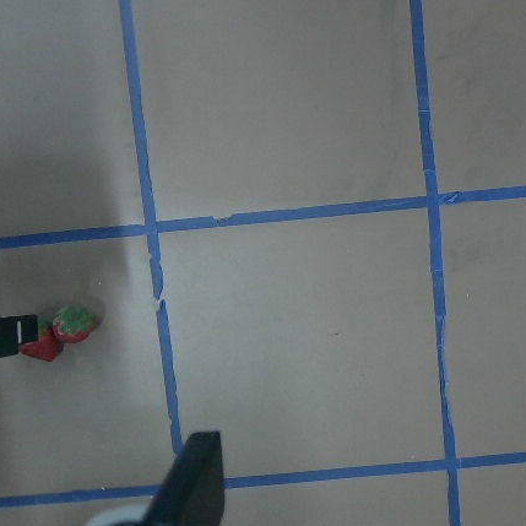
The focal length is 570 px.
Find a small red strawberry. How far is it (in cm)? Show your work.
Location: (45, 348)
Edges: (34, 357), (53, 332)
Size in pixels = √((53 - 34)² + (357 - 332)²) = 31 px
Physical size ≈ 2.6 cm
Distance = focal length × physical size / size in pixels = 570 × 2.6 / 31 = 47.8 cm
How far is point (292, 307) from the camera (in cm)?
49.8
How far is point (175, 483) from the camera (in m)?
0.12
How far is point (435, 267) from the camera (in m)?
0.49
